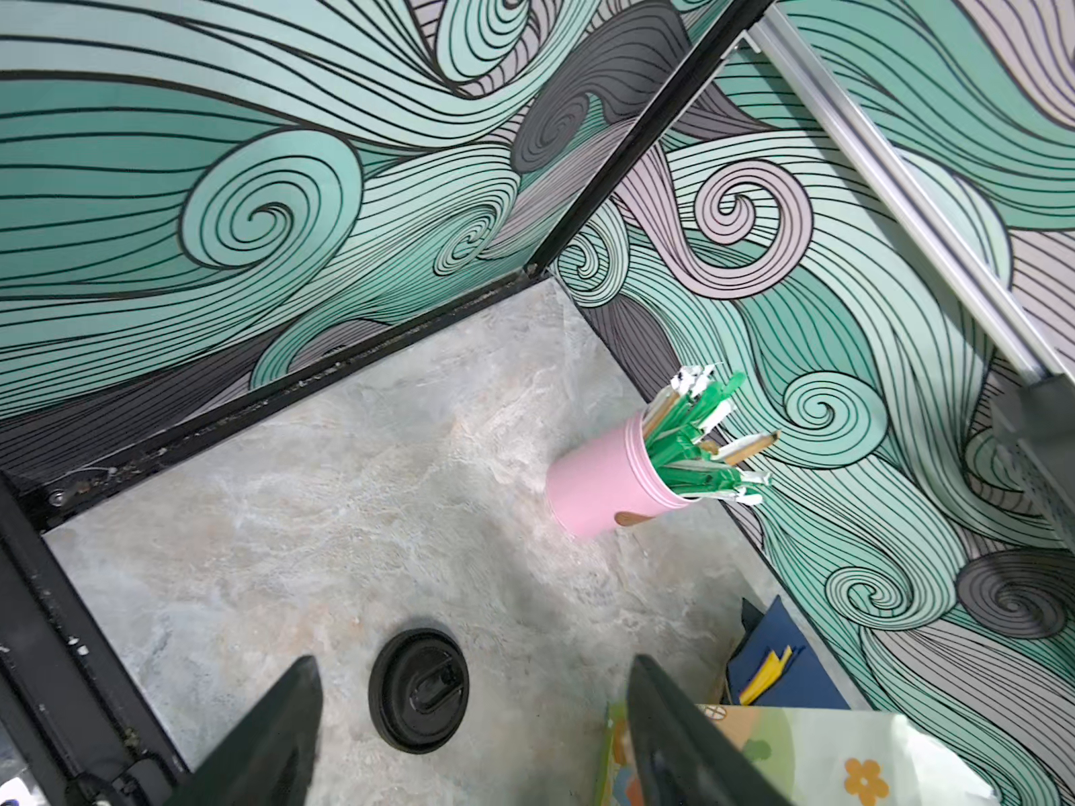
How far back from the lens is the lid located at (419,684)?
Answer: 38.3 cm
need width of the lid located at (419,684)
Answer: 8.6 cm
